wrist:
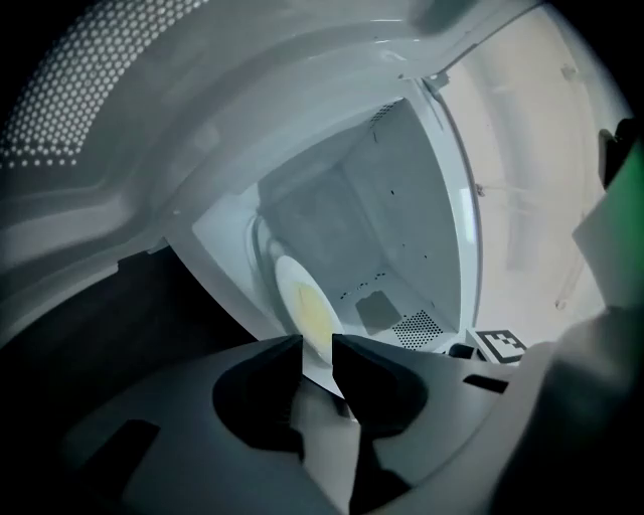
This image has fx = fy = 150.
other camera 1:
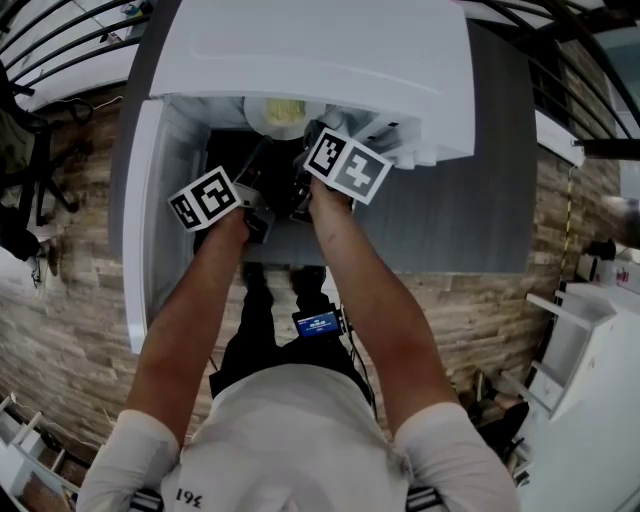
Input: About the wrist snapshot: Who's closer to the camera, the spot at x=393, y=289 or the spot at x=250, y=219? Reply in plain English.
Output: Of the spot at x=393, y=289 and the spot at x=250, y=219, the camera is closer to the spot at x=250, y=219.
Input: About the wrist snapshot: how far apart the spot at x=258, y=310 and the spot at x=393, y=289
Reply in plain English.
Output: Straight-line distance, the spot at x=258, y=310 to the spot at x=393, y=289: 29.5 cm.
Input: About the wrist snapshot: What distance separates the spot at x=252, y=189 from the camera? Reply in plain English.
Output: The spot at x=252, y=189 appears at a camera distance of 16.9 cm.
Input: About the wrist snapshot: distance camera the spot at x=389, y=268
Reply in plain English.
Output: Along the camera's viewing axis, the spot at x=389, y=268 is 37.3 cm out.
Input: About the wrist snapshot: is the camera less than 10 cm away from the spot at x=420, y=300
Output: No
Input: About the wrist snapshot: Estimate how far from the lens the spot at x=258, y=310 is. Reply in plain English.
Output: Along the camera's viewing axis, the spot at x=258, y=310 is 12.3 cm out.
